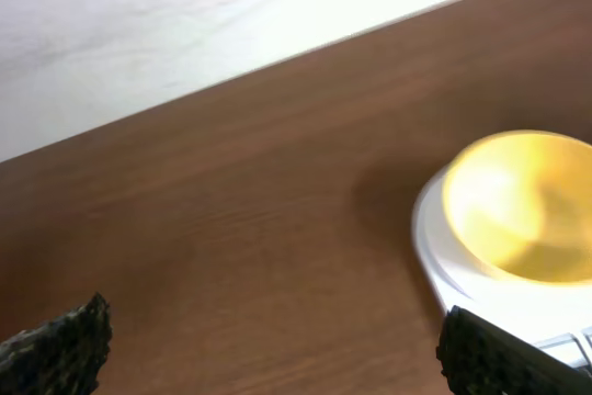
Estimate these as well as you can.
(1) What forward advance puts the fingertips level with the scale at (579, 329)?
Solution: About 11.5 cm along the axis.
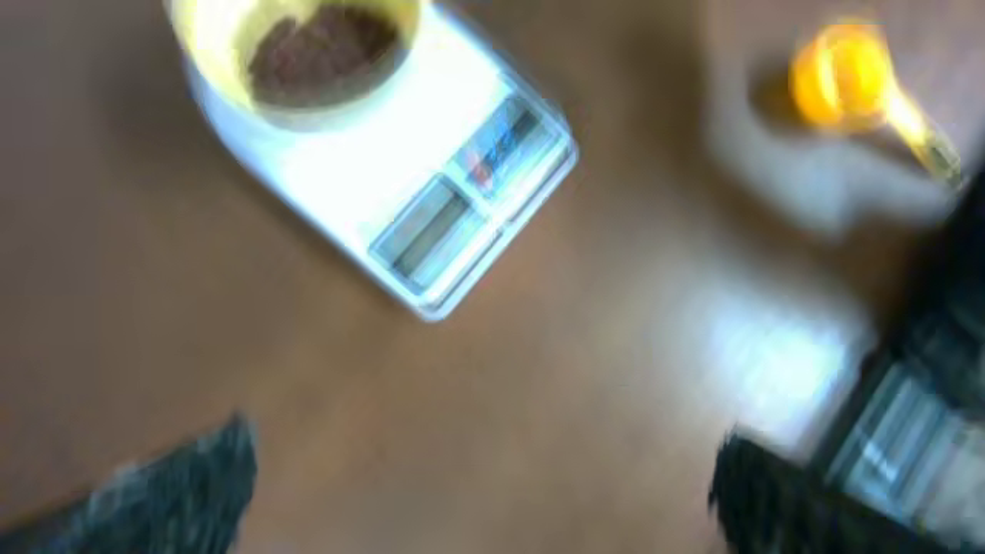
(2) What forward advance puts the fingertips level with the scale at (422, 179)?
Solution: About 22.8 cm along the axis.
